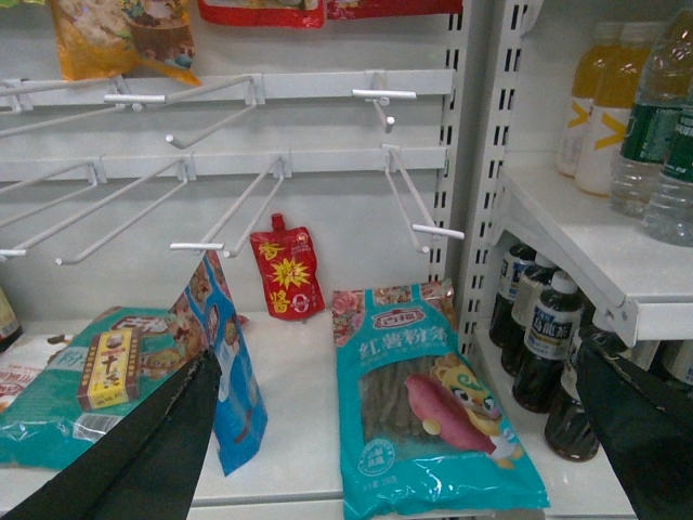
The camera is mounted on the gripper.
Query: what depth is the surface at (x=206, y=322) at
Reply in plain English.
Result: I'd say 17.0 inches.
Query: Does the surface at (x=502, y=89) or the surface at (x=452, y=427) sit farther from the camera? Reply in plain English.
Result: The surface at (x=502, y=89), it's more distant.
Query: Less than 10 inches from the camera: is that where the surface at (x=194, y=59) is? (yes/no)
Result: no
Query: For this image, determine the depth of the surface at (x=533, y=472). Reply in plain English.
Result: Its depth is about 17.2 inches.
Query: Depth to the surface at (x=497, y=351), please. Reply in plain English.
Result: I'd say 28.4 inches.
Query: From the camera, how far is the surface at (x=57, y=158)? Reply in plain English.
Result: Close to 23.4 inches.
